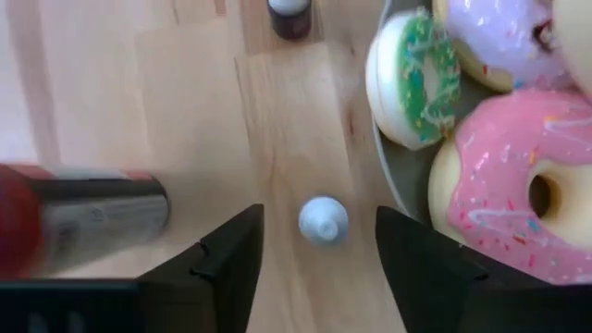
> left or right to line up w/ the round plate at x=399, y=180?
Right.
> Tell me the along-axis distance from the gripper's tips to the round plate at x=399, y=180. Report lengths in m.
0.008 m.
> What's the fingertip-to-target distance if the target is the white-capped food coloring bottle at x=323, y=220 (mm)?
17 mm.
